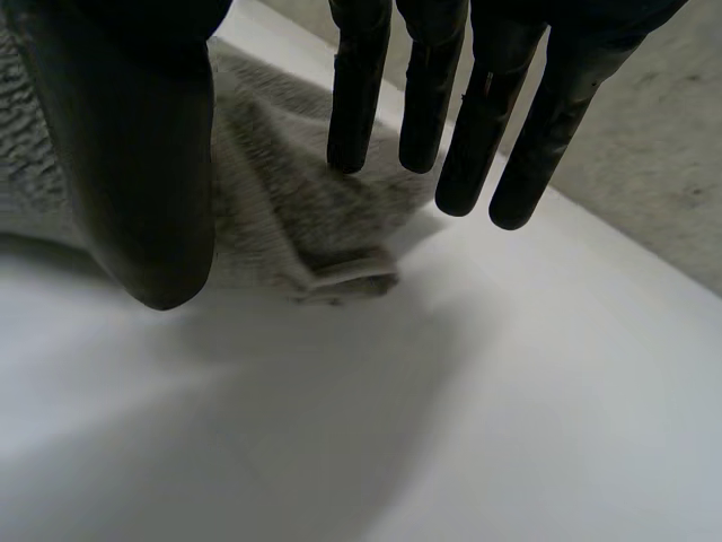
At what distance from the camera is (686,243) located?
0.488 m

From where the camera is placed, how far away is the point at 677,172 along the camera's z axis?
1.579ft

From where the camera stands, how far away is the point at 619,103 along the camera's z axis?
502mm

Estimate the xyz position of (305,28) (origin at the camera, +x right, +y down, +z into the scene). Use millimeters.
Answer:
(-88, -403, 747)

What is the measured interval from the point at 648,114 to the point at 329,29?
484 mm

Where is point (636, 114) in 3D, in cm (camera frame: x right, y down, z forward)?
(31.4, -17.1, 49.4)

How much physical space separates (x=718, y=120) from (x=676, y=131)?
0.115 ft

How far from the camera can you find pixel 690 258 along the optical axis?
0.489 m

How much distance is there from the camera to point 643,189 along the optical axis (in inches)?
19.85

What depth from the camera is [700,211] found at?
47.6cm

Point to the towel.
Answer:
(282, 226)

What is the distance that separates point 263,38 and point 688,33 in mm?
504

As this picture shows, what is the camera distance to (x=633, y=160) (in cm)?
50.4

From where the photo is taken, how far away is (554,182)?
559 millimetres

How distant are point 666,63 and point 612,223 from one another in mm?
176
